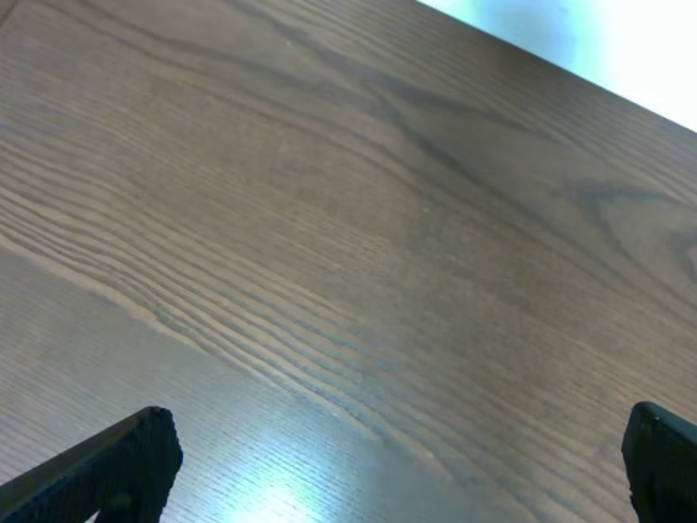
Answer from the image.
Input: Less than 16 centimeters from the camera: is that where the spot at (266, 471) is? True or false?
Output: false
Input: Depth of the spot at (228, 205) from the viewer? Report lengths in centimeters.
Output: around 40.6 centimeters
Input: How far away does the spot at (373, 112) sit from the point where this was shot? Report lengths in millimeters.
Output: around 412 millimeters
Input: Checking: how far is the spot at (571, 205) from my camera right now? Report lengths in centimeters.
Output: around 38.8 centimeters
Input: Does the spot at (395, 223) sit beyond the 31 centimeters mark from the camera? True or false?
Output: true
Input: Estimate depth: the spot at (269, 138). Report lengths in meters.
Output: around 0.414 meters
